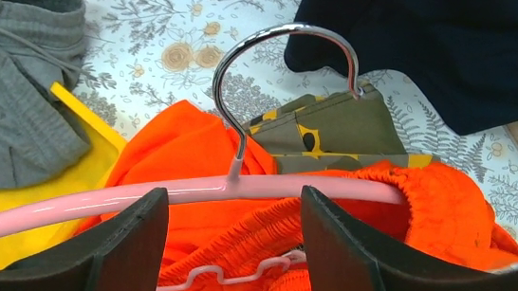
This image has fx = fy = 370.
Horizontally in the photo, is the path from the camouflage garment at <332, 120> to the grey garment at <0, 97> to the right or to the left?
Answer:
left
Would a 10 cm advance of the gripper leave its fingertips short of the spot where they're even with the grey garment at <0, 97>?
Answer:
yes
